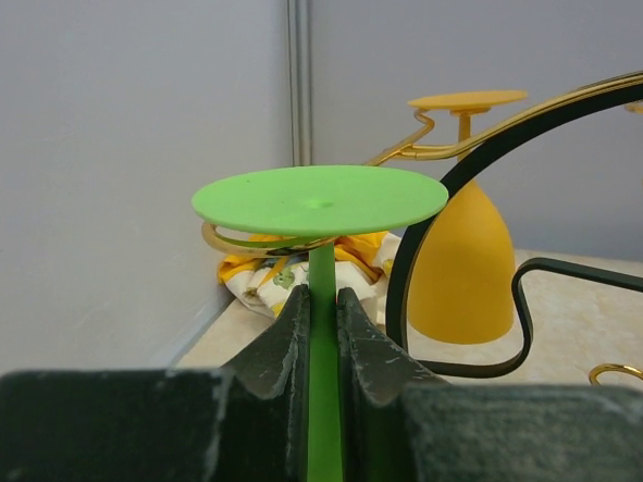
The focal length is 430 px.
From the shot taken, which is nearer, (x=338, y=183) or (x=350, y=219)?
(x=350, y=219)

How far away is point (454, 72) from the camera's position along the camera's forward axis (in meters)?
0.654

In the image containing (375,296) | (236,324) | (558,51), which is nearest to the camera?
(375,296)

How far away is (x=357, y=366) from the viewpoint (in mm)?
80

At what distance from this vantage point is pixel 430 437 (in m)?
0.034

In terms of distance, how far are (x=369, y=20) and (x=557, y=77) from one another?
295mm

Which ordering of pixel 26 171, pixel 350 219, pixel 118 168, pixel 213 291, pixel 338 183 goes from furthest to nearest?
1. pixel 213 291
2. pixel 118 168
3. pixel 26 171
4. pixel 338 183
5. pixel 350 219

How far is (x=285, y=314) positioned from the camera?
115 millimetres

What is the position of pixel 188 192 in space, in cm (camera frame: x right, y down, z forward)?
(-14.9, -5.5, 47.8)

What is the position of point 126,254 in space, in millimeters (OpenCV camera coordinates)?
(-181, 12, 394)

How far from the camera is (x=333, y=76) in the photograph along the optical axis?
27.89 inches

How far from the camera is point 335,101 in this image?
0.724 metres

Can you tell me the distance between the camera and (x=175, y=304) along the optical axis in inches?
18.57

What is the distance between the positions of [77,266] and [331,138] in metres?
0.504

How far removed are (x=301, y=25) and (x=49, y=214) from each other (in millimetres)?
516

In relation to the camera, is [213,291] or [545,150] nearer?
[213,291]

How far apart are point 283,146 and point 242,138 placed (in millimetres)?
146

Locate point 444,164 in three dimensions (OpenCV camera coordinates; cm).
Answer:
(20.6, -12.8, 71.1)

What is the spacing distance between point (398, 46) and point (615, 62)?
306 mm

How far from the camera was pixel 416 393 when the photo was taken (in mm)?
38

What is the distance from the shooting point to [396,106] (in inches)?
27.52

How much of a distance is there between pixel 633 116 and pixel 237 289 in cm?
61.2

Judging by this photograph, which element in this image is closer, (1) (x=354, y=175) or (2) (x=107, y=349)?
(1) (x=354, y=175)
